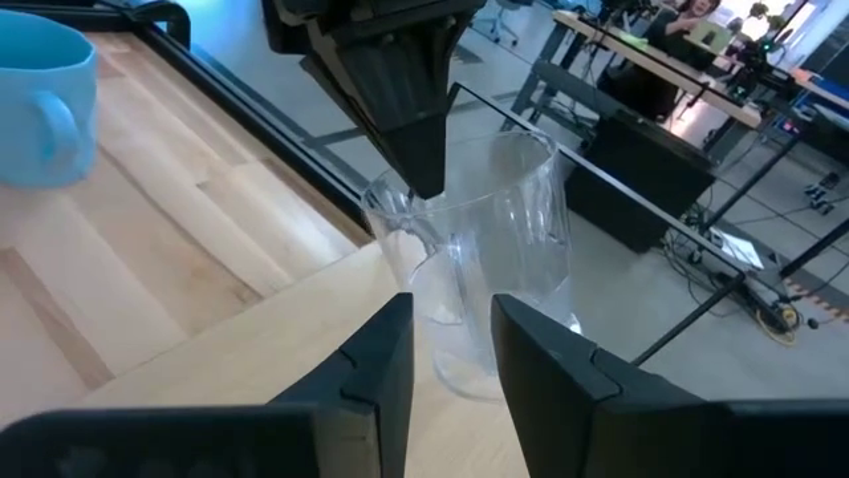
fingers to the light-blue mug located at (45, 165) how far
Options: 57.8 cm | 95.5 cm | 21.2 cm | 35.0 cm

35.0 cm

